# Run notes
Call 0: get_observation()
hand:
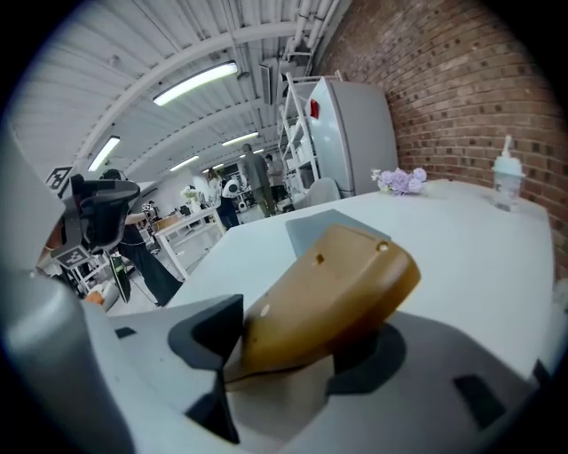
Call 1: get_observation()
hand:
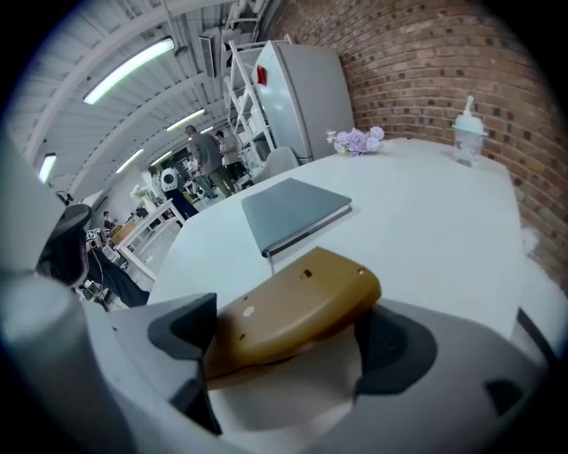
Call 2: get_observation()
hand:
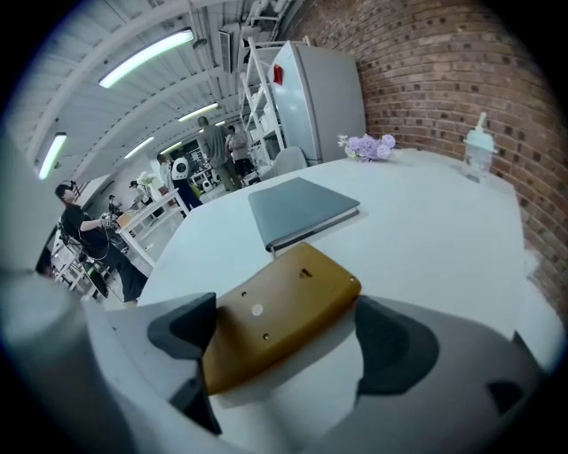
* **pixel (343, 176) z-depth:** 0.33 meters
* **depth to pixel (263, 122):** 1.59 meters
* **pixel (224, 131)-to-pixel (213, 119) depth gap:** 2.27 meters
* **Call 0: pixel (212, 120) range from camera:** 2.47 meters
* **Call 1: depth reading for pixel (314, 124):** 0.77 meters
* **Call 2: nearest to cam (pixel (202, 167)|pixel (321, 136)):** pixel (321, 136)
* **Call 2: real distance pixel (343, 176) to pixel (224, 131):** 2.66 meters
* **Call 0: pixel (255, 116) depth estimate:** 3.09 meters
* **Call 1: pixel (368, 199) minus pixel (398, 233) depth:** 0.07 meters
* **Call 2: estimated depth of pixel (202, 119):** 1.72 meters
